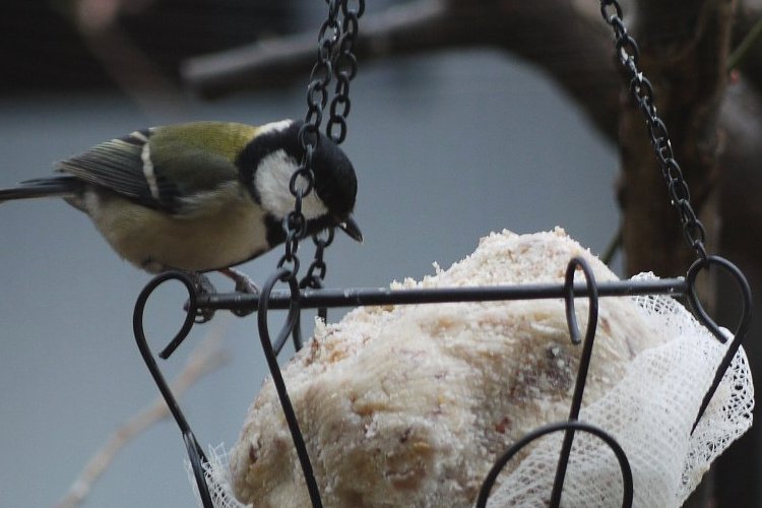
**Question:** How far from the curved metal hook @ 581,360 is point 442,323?
A. 308 mm
B. 56 mm
C. 99 mm
D. 175 mm
**Answer:** B

**Question:** what is distance of the metal rod to the camera
A. 264 mm
B. 539 mm
C. 130 mm
**Answer:** B

**Question:** how far apart the metal rod @ 437,295 and point 653,247
A. 817 mm
B. 213 mm
C. 109 mm
D. 418 mm
**Answer:** B

